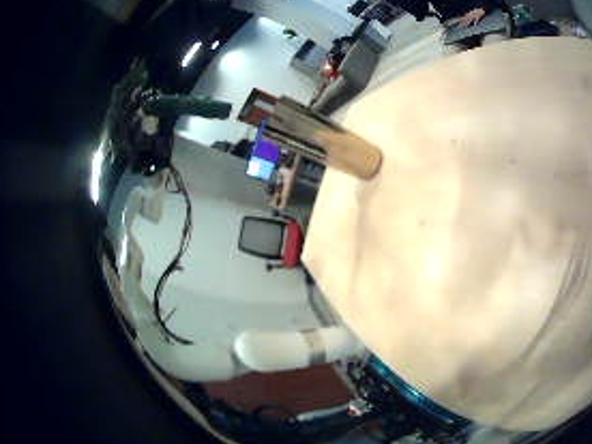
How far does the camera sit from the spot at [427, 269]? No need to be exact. 0.2 m.
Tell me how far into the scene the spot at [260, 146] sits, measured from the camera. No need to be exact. I'd estimate 1.9 m.
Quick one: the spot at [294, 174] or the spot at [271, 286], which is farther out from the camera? The spot at [271, 286] is further away.
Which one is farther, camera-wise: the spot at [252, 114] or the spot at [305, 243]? I'd go with the spot at [252, 114].
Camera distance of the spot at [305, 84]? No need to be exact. Estimated at 3.4 m.
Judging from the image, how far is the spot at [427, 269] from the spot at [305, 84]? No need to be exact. My estimate is 4.8 m.
